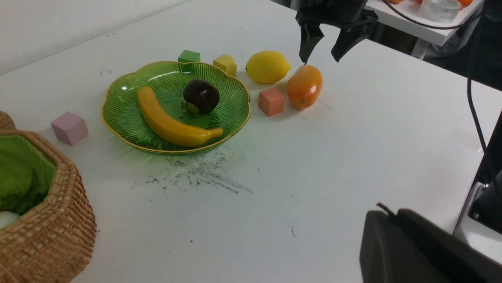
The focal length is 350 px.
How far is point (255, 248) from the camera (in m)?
0.459
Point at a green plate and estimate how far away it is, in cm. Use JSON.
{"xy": [166, 76], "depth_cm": 66.0}
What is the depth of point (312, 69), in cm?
64.8
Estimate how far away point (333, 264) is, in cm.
45.1
